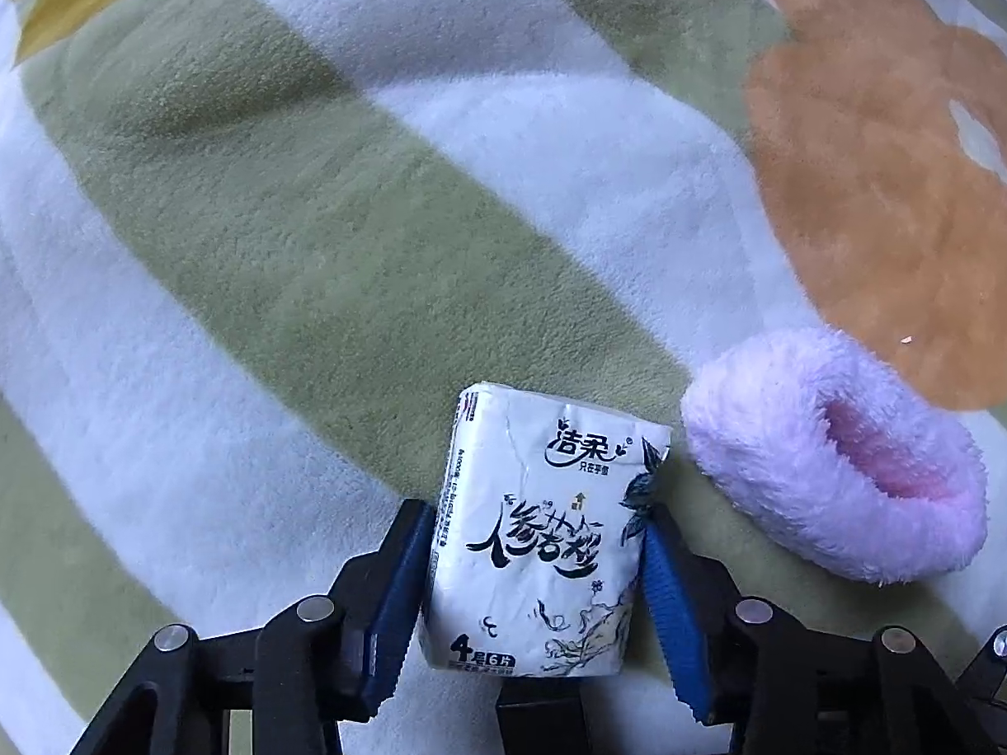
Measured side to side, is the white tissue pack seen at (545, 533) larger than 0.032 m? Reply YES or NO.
YES
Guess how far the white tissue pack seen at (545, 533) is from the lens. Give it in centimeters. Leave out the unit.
9.6
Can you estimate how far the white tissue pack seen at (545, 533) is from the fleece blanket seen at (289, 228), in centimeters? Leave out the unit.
8.6
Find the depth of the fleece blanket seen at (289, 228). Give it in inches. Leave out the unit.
3.9
